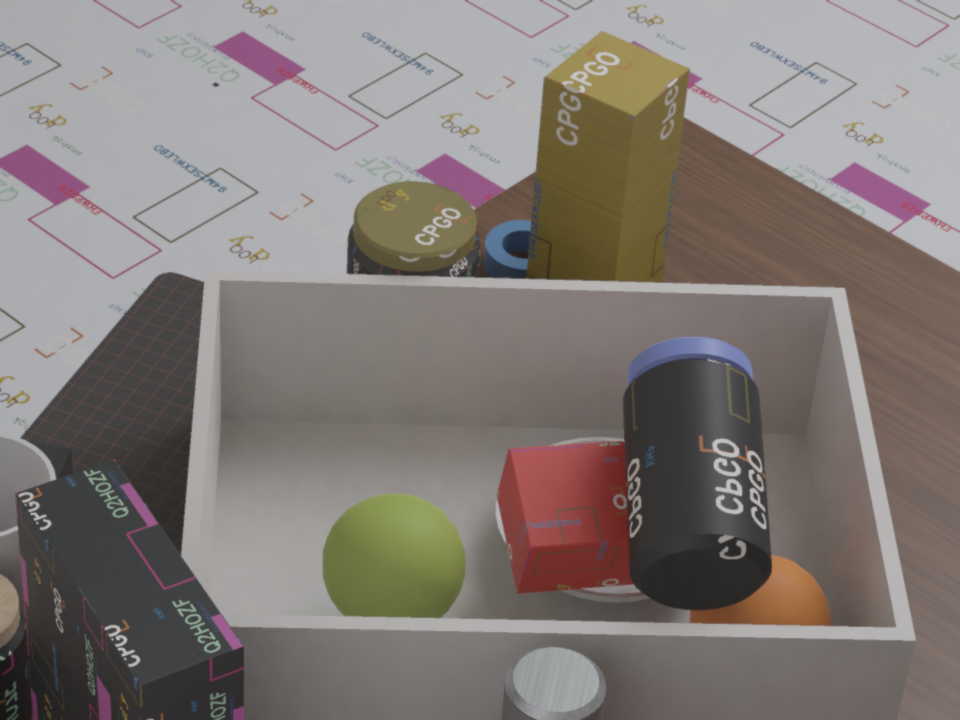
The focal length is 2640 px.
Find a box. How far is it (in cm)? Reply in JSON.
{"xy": [606, 164], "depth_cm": 168.8}
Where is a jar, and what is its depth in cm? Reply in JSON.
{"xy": [695, 475], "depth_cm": 145.2}
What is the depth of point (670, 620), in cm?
159.5
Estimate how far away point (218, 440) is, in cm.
167.5
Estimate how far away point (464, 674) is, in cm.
144.2
